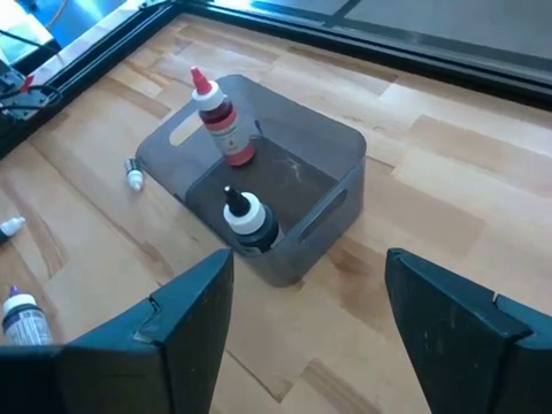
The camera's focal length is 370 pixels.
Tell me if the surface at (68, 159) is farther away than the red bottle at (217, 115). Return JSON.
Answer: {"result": true}
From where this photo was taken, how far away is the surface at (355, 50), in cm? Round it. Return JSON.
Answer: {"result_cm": 47}
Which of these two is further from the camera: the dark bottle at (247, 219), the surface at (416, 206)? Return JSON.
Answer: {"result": "surface at (416, 206)"}
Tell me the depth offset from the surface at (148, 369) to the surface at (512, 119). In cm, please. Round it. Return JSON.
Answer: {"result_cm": 31}
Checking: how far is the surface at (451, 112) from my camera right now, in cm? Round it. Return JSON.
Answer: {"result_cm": 39}
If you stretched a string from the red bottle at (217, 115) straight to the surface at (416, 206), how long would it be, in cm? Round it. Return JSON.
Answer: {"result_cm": 21}
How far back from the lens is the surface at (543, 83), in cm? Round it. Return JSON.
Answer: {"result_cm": 35}
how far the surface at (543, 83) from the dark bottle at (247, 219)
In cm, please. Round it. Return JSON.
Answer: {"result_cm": 32}
